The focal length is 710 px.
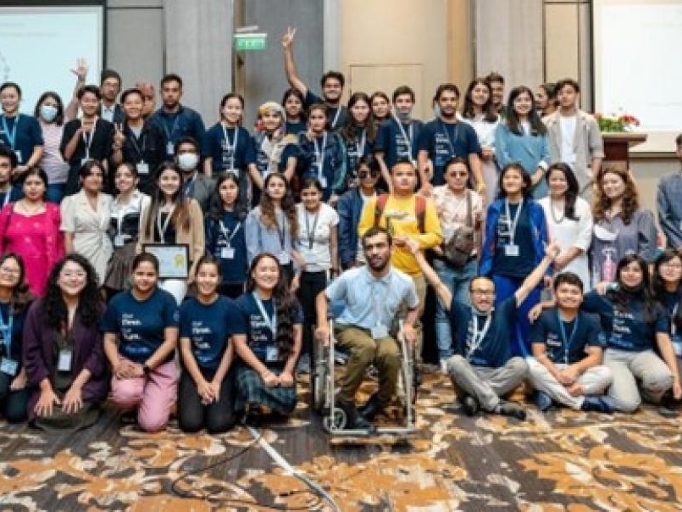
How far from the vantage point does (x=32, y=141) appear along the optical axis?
207 inches

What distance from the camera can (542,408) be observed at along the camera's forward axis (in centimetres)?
419

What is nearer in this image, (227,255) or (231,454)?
(231,454)

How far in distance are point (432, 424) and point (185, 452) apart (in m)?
1.34

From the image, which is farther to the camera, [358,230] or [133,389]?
[358,230]

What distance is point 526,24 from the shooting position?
8.06 meters

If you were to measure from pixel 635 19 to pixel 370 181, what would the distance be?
4820mm

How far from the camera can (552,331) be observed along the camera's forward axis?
4392 mm

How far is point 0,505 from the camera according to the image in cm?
266

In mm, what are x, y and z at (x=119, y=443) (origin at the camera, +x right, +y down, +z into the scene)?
(-1111, 940, 3503)

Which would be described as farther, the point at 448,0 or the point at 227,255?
the point at 448,0

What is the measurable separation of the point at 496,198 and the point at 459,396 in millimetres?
1768

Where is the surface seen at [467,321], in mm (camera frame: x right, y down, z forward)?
(801, 420, 4639)

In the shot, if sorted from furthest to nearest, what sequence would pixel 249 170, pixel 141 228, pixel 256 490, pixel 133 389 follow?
1. pixel 249 170
2. pixel 141 228
3. pixel 133 389
4. pixel 256 490

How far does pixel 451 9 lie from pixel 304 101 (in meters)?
4.56

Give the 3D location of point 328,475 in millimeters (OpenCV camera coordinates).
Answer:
(-57, 943, 3081)

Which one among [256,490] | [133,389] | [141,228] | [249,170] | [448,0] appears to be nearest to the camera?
[256,490]

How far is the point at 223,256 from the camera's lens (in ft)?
15.6

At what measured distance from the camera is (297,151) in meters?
5.31

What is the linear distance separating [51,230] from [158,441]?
1761 millimetres

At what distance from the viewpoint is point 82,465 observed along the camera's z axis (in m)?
3.15

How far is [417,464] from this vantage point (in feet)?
10.6

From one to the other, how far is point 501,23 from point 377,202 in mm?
4209
